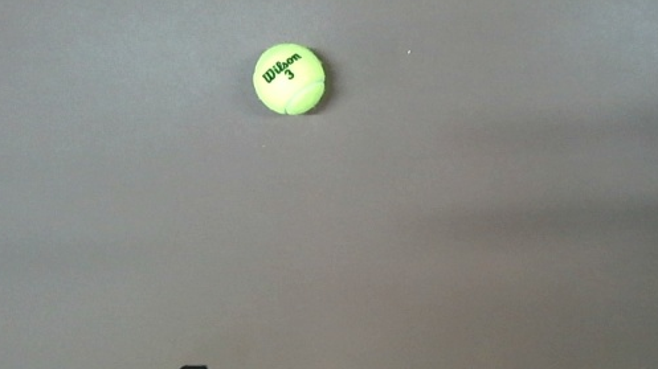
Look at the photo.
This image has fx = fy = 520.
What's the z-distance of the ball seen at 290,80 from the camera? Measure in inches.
Approx. 19.0 in.

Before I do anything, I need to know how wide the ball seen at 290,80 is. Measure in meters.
Approx. 0.067 m.

